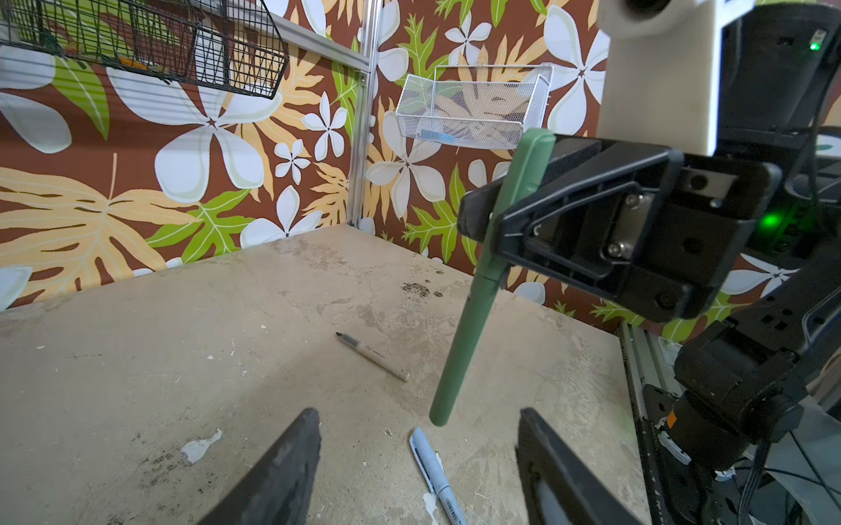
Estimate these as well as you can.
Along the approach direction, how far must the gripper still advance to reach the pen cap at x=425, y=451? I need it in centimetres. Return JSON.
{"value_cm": 11.5}
